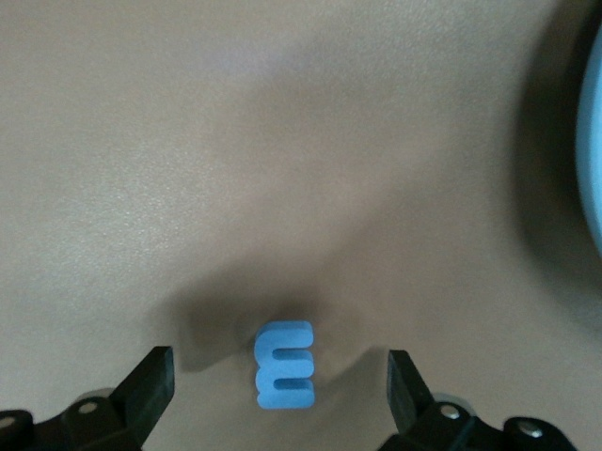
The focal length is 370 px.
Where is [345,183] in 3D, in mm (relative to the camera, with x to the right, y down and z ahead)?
(16, -18, 142)

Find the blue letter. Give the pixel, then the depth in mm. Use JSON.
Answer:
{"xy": [284, 365], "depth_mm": 149}

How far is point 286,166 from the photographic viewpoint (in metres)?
0.14

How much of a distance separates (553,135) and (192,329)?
164 millimetres

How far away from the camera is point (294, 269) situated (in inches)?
5.86

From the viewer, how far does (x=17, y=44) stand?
0.424 ft

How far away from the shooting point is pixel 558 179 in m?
0.14

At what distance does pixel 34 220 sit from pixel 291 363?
0.12m

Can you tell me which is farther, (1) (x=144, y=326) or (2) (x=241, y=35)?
(1) (x=144, y=326)

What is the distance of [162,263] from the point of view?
0.15 meters

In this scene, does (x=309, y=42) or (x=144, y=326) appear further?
(x=144, y=326)

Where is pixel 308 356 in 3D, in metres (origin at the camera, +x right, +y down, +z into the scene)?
(0.002, 0.053, 0.151)

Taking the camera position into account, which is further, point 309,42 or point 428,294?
point 428,294

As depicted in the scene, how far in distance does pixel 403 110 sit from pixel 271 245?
0.238 ft

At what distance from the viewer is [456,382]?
16.1 centimetres

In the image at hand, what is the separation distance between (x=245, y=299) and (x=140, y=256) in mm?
46

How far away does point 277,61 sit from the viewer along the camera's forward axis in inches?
5.19

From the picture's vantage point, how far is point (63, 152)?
13.7 cm
